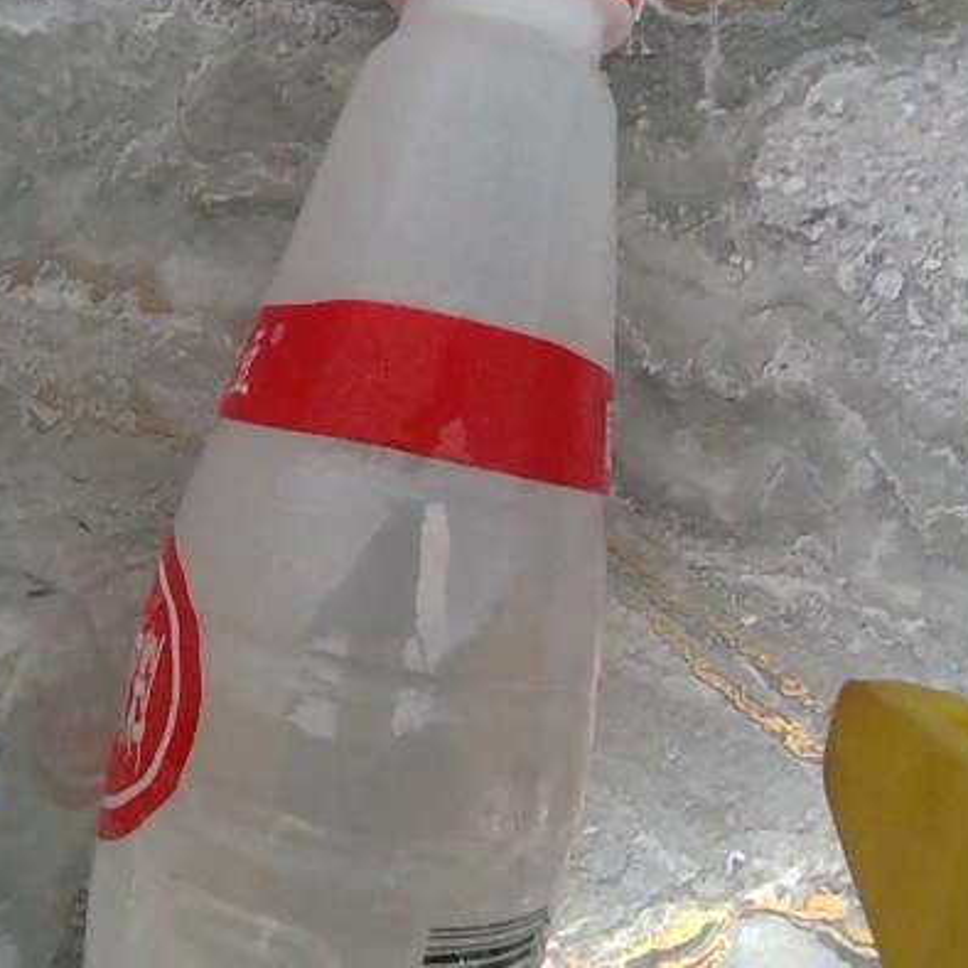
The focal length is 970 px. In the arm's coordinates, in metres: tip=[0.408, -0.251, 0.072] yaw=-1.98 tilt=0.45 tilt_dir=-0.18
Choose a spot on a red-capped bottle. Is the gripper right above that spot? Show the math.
Red-capped bottle: pixel (409, 526)
Spot straight below the gripper: (396, 742)
Error right in the picture: about 0.001 m
Error up in the picture: about 0.021 m
Picture right, in the arm's axes = (cos(yaw), sin(yaw)) = (cos(-1.98), sin(-1.98)) = (-0.398, -0.917)
Picture up, in the arm's axes = (-sin(yaw), cos(yaw)) = (0.917, -0.398)
Move = error right * picture right + error up * picture up = 0.001 * (-0.398, -0.917) + 0.021 * (0.917, -0.398) = (0.019, -0.009) m
Goal = tip + move = (0.408, -0.251) + (0.019, -0.009) = (0.427, -0.260) m
Length of the move = sqrt(0.019^2 + (-0.009)^2) = 0.021 m
Lined up (within 0.02 m)? 0.021 >= 0.02, so no
